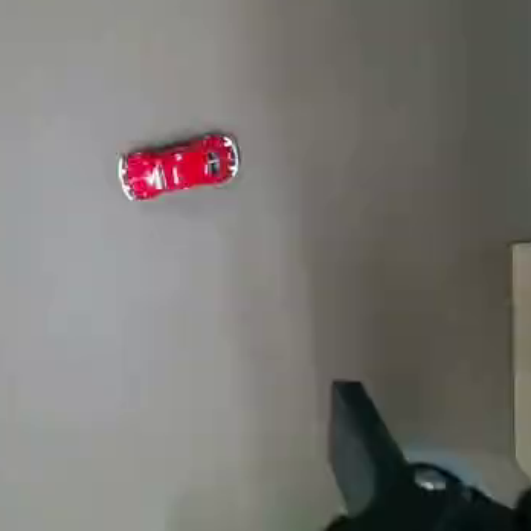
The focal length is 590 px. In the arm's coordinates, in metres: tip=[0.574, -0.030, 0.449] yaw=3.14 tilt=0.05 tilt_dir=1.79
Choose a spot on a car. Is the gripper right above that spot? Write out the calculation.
Car: at (177, 165)
Spot straight below the gripper: (185, 173)
Error right in the picture ≈ -0.008 m
Error up in the picture ≈ 0.008 m
Picture right, in the arm's axes = (cos(yaw), sin(yaw)) = (cos(3.14), sin(3.14)) = (-1.000, 0.002)
Picture up, in the arm's axes = (-sin(yaw), cos(yaw)) = (-0.002, -1.000)
Move = error right × picture right + error up × picture up = -0.008 × (-1.000, 0.002) + 0.008 × (-0.002, -1.000) = (0.008, -0.008) m
Goal = tip + move = (0.574, -0.030) + (0.008, -0.008) = (0.582, -0.038) m
Length of the move = √(0.008² + (-0.008)²) = 0.011 m
Lined up (within 0.02 m)? 0.011 < 0.02, so yes
